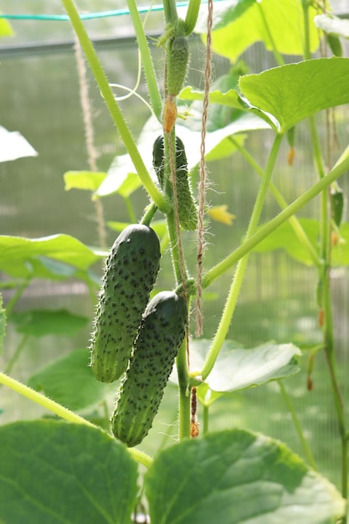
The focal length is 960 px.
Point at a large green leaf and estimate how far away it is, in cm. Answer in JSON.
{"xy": [245, 364], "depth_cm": 79.4}
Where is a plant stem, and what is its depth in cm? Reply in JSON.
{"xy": [240, 265], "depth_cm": 65.3}
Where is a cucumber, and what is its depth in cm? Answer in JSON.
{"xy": [124, 300], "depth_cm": 59.3}
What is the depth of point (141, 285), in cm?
59.6
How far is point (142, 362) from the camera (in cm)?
60.3
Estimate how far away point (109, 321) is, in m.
0.59
